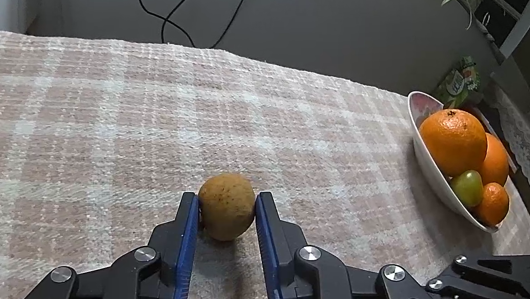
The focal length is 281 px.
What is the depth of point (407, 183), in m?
0.20
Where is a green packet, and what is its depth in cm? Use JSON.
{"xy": [461, 83], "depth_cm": 71.0}
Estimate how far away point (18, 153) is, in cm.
11.5
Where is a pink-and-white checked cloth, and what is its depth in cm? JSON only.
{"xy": [73, 122], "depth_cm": 14.0}
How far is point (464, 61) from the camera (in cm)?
70.2
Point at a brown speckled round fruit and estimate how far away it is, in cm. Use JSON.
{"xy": [226, 207], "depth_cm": 11.4}
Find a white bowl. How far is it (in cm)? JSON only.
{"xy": [431, 176], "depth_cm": 19.2}
